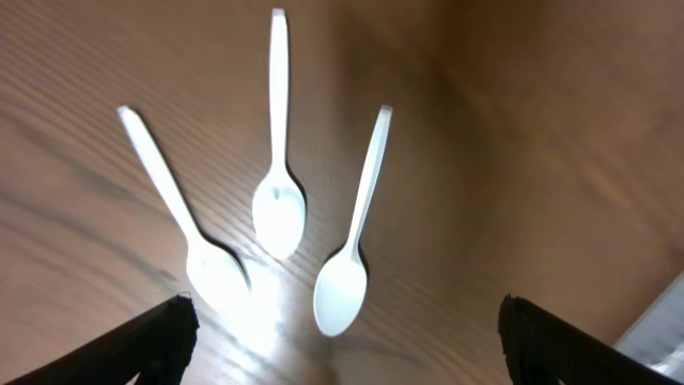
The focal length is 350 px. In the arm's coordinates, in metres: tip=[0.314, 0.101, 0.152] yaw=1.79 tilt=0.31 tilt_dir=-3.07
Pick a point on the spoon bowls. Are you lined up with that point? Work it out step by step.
Spoon bowls: at (212, 272)
Going straight down, the gripper lands at: (333, 206)
Error right in the image ≈ -0.089 m
Error up in the image ≈ -0.050 m
Image right, in the arm's axes = (cos(yaw), sin(yaw)) = (cos(1.79), sin(1.79)) = (-0.217, 0.976)
Image up, in the arm's axes = (-sin(yaw), cos(yaw)) = (-0.976, -0.217)
Move = error right × image right + error up × image up = -0.089 × (-0.217, 0.976) + (-0.050) × (-0.976, -0.217) = (0.068, -0.076) m
Target = tip + move = (0.314, 0.101) + (0.068, -0.076) = (0.382, 0.025) m
Distance to move = √(0.068² + (-0.076)²) = 0.102 m
Lined up (within 0.02 m)? 0.102 ≥ 0.02, so no
